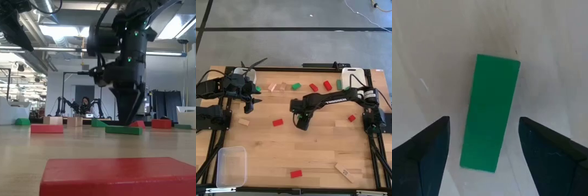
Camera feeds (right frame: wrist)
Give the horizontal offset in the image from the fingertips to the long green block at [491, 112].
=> Right 0.4 cm
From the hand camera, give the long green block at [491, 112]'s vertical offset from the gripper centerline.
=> Up 0.9 cm
